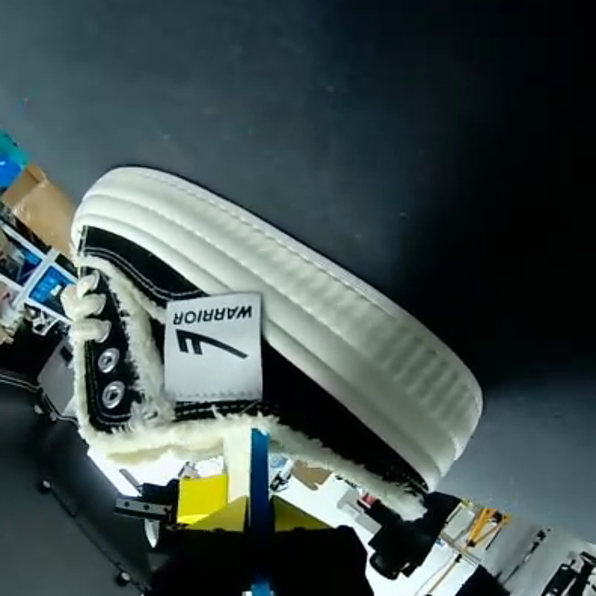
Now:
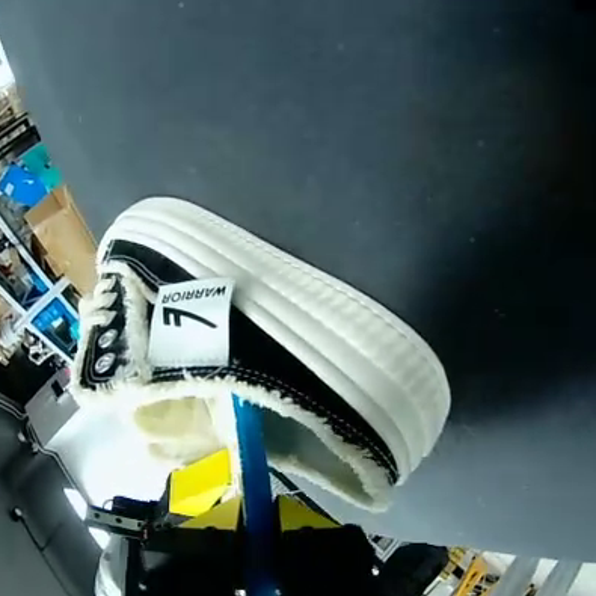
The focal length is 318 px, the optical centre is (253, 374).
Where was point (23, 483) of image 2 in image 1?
[48, 454]
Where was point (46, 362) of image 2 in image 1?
[50, 331]
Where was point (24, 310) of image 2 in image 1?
[20, 285]
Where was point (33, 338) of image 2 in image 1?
[34, 311]
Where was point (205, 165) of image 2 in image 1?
[183, 130]
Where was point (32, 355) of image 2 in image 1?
[36, 327]
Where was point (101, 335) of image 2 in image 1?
[100, 355]
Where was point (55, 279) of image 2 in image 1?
[46, 249]
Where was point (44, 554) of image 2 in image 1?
[77, 520]
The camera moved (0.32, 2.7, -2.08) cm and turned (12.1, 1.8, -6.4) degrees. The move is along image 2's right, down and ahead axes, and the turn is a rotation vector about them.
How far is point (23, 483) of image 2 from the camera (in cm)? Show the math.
In image 1: (48, 454)
Lens distortion: too large to triangulate
Depth by eye: about 290.4 cm
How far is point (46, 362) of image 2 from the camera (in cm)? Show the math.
In image 1: (50, 331)
Lens distortion: too large to triangulate
Depth by eye: about 318.9 cm
